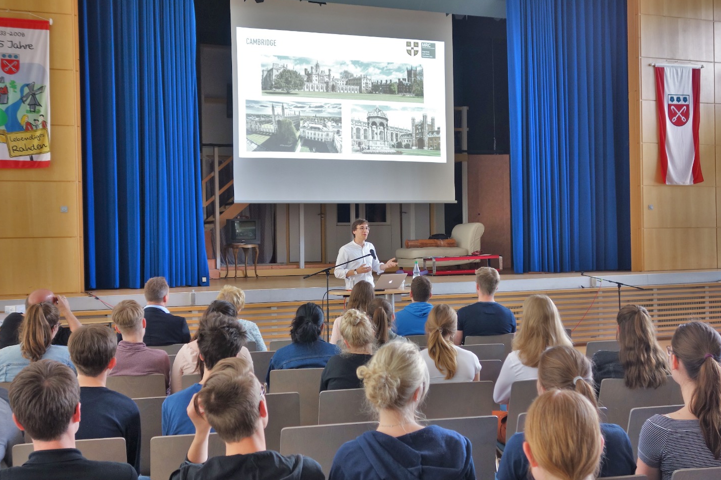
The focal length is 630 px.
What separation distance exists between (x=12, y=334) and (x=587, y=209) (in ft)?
26.3

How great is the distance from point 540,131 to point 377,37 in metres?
2.78

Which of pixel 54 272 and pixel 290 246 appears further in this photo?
pixel 290 246

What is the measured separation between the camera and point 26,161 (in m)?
6.97

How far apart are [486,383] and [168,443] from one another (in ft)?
4.69

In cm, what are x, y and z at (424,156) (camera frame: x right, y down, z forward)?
(93, -122, 912)

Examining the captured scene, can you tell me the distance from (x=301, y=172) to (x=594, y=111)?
4.61 meters

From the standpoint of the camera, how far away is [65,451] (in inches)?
66.6

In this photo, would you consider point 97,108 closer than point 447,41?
Yes

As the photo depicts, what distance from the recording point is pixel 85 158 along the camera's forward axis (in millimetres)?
7610

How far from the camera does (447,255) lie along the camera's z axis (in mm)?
9641

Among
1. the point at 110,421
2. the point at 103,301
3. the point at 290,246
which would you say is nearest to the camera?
the point at 110,421

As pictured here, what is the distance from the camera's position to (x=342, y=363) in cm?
292

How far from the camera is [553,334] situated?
3054 mm

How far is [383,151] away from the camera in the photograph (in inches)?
351

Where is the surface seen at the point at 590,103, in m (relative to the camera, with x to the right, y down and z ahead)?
(3.50, -2.08, 9.48)

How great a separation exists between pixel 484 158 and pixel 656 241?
347 centimetres

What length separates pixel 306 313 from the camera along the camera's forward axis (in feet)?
11.3

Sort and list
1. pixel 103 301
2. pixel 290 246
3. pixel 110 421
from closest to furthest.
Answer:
pixel 110 421 < pixel 103 301 < pixel 290 246

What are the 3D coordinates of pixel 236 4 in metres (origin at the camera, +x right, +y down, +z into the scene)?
(-1.64, -3.11, 8.33)

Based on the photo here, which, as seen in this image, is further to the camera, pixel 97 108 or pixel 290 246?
pixel 290 246

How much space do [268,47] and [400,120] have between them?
6.79ft

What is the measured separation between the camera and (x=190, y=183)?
8061 millimetres
